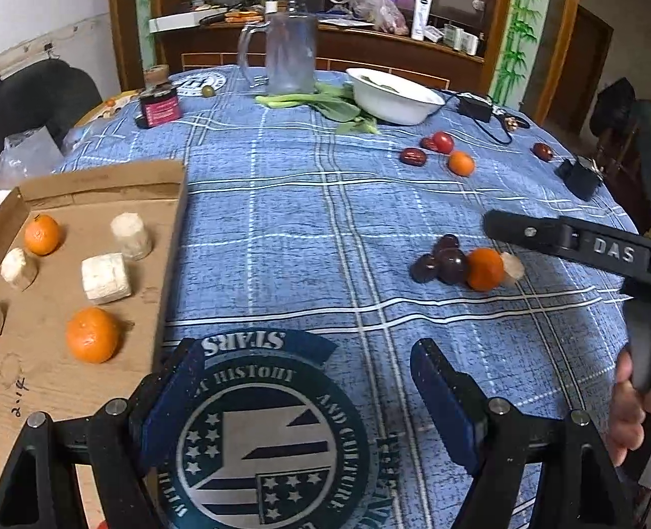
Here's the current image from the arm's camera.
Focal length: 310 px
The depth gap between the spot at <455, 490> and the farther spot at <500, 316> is 84 mm.
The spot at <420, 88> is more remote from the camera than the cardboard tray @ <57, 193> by 221 mm.
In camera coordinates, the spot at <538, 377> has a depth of 178 mm.
